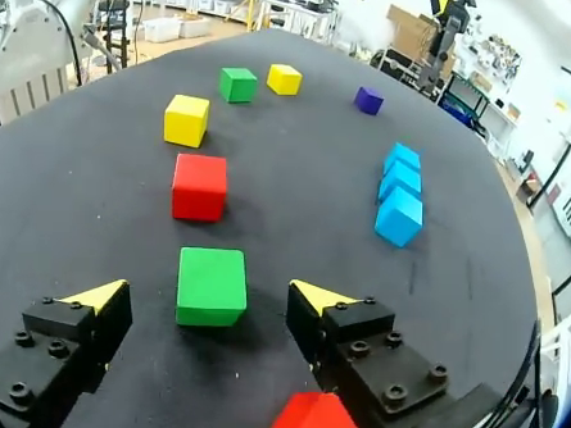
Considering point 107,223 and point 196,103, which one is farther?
point 196,103

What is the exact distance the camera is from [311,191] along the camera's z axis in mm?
218

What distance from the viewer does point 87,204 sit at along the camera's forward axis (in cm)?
14.0

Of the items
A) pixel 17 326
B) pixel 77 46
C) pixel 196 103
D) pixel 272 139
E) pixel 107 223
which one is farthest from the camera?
pixel 77 46

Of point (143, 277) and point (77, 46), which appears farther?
point (77, 46)

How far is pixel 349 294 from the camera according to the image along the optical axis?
0.555 feet

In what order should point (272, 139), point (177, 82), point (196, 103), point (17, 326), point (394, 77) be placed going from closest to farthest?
point (17, 326) → point (196, 103) → point (272, 139) → point (177, 82) → point (394, 77)

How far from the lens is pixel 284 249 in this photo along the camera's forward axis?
17.4 cm

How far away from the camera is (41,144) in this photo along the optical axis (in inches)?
5.93

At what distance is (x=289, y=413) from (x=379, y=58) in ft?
14.02

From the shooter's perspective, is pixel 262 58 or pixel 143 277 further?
pixel 262 58

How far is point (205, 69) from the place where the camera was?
31.4cm

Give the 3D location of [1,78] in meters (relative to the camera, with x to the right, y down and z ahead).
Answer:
(-0.489, -0.239, 0.231)

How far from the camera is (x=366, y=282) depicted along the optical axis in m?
0.18

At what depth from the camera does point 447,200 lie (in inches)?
11.68

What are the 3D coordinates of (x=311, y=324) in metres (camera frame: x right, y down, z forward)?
(0.010, 0.038, 0.088)

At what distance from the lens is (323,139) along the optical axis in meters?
0.28

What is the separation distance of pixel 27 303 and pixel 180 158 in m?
0.13

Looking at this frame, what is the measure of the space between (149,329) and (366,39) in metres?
4.42

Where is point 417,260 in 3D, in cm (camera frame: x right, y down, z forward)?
(11.6, 4.1, 21.2)

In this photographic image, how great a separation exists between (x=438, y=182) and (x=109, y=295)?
362 millimetres

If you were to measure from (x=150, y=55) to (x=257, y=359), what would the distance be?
9.083 ft

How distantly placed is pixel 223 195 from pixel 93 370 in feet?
0.37
